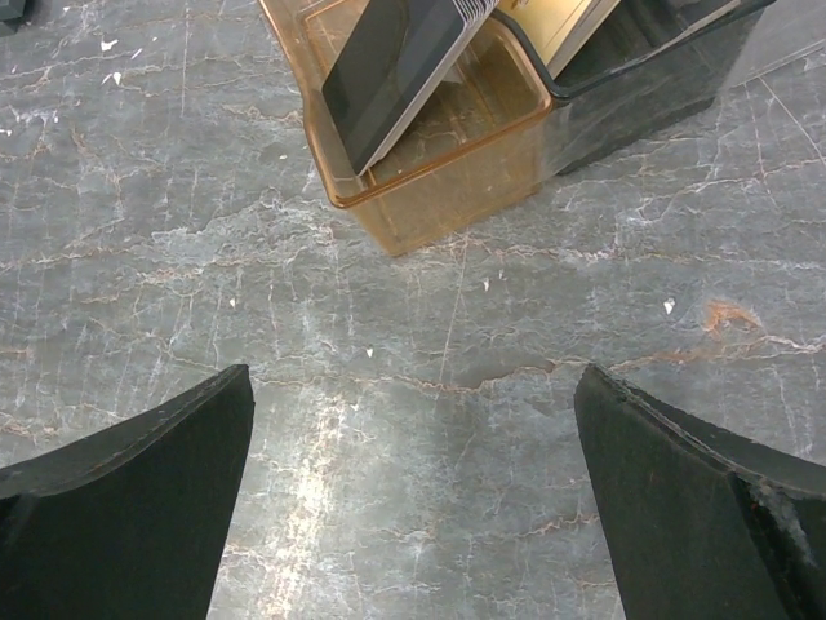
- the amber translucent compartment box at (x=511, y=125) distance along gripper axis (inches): 3.2
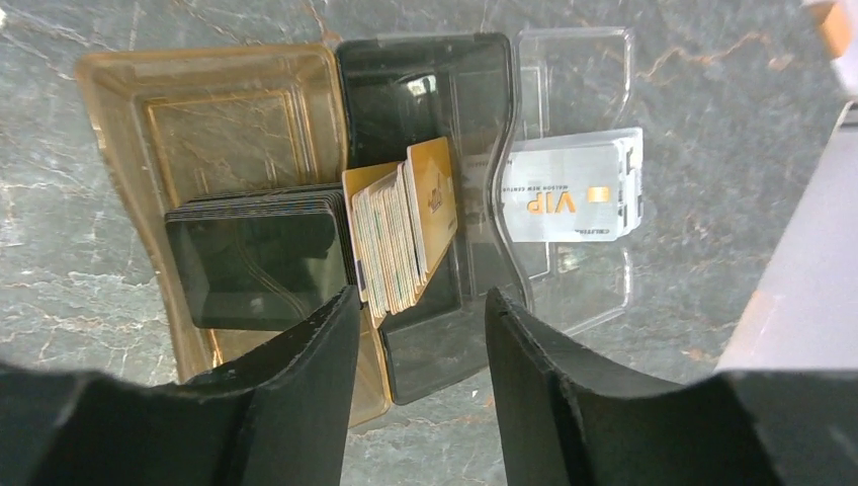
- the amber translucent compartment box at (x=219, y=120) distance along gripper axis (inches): 3.7
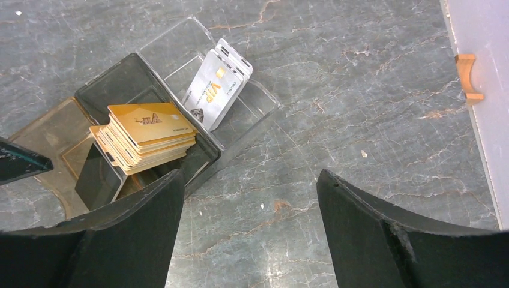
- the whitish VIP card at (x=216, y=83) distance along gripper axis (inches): 6.4
